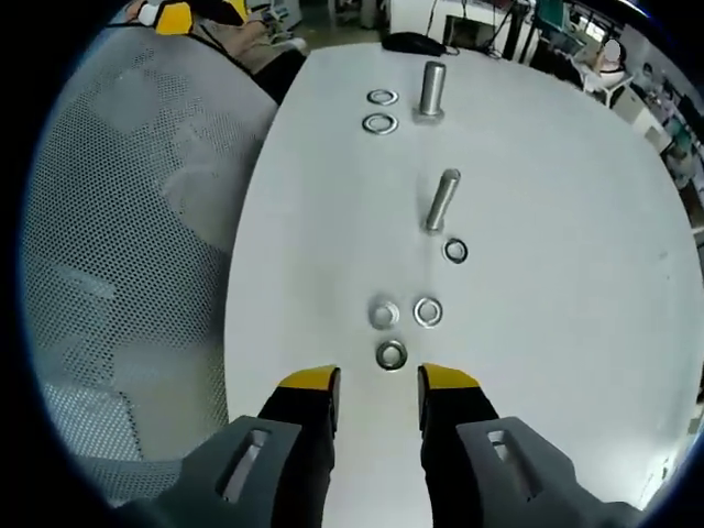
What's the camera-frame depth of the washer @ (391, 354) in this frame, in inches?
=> The camera is 5 inches from the washer @ (391, 354).
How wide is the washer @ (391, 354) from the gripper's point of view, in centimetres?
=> Around 2 centimetres across.
